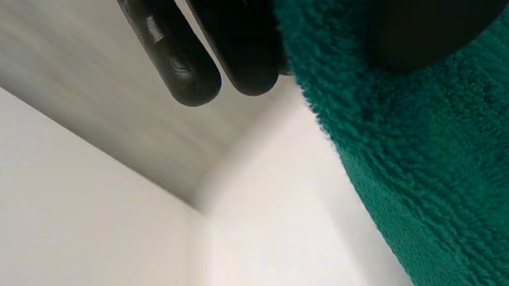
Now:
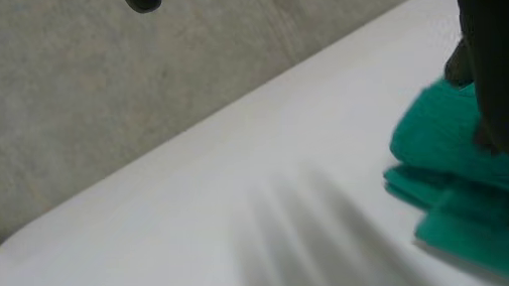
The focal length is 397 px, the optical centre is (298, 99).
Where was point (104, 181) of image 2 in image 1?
[270, 130]
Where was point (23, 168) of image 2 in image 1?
[196, 138]
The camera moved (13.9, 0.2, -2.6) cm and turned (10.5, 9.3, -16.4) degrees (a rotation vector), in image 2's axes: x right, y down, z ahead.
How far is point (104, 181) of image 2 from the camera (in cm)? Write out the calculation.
In image 1: (270, 130)
Lens distortion: small
Without the rotation = (270, 130) rotated by (-10.5, -9.3, 16.4) degrees = (184, 187)
Shift in x = 184 - 104 = 80 px
Pixels from centre = 184 - 298 = -114 px
Depth = (focal length · move right - pixels from centre · move ahead) / shift = (397 · 13.9 - (-114) · (-2.6)) / 80 = (5518.3 - 296.4) / 80 = 5221.9 / 80 = 65.3 cm
